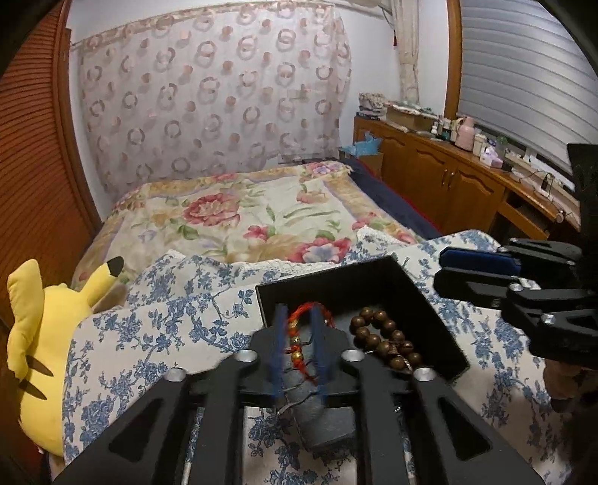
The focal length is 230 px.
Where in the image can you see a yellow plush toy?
[47,336]

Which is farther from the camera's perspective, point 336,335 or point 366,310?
point 366,310

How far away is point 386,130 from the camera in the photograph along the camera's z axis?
1618 millimetres

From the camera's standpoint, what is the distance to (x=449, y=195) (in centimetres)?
122.3

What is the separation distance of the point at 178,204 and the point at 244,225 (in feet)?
1.385

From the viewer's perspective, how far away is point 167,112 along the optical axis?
138.6 centimetres

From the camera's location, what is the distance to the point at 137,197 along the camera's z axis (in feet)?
3.149

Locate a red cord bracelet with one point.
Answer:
(300, 317)

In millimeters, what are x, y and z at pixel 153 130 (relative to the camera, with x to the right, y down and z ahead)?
(-1138, -898, 1418)

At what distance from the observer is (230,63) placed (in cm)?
134.4

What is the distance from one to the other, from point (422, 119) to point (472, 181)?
0.634 metres

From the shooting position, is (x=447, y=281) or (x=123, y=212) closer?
(x=447, y=281)

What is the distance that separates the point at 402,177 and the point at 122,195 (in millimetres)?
2331

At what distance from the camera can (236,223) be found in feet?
2.802

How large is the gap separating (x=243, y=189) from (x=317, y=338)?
1.083 metres

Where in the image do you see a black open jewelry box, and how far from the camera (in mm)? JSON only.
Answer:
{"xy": [443, 329], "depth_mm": 145}

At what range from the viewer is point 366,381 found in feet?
0.204

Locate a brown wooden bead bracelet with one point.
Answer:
[383, 340]

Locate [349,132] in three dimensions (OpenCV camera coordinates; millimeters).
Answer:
(489, -1064, 2036)

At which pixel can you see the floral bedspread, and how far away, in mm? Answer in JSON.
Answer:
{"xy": [239, 212], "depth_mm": 928}

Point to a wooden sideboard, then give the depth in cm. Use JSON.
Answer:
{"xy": [451, 174], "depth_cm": 117.3}

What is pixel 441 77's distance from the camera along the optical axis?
127.4 centimetres

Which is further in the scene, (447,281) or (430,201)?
(430,201)
